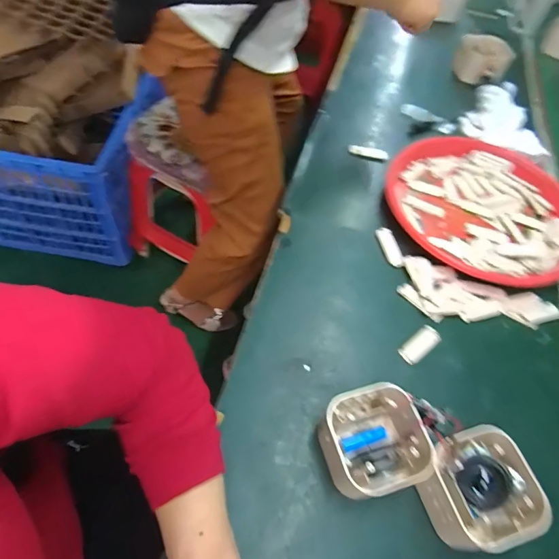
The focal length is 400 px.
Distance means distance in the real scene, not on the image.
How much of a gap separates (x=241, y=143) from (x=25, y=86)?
942mm

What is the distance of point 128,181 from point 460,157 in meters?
0.89

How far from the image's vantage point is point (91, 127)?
139.7cm

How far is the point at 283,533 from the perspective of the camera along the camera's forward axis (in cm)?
37.3

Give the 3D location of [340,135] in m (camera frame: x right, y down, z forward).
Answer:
(0.111, -0.262, 0.734)

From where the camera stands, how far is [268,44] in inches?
24.61

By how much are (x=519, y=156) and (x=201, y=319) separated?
0.92 meters

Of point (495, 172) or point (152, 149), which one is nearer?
point (495, 172)

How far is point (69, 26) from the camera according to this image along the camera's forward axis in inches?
44.03

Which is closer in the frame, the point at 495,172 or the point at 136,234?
the point at 495,172

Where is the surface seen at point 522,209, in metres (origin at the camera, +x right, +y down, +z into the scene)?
(0.386, -0.112, 0.639)

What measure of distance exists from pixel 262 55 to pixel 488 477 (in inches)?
25.05

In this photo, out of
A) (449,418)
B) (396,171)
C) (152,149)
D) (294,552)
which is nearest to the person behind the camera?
(294,552)

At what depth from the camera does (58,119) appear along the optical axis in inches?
46.55

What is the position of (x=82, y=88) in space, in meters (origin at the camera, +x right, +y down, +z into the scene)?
(-0.590, -0.574, 1.205)

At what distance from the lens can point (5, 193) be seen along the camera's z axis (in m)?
1.22

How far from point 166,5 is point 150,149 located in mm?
444

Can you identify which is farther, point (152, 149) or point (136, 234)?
point (136, 234)

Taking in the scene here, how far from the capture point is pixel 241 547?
1.202ft

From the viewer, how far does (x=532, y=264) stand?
56.5 centimetres

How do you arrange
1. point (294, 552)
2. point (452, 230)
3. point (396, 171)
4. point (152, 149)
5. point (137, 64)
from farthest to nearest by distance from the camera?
point (137, 64)
point (152, 149)
point (396, 171)
point (452, 230)
point (294, 552)

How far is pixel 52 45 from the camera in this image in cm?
114.1

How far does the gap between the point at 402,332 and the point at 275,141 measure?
456 mm
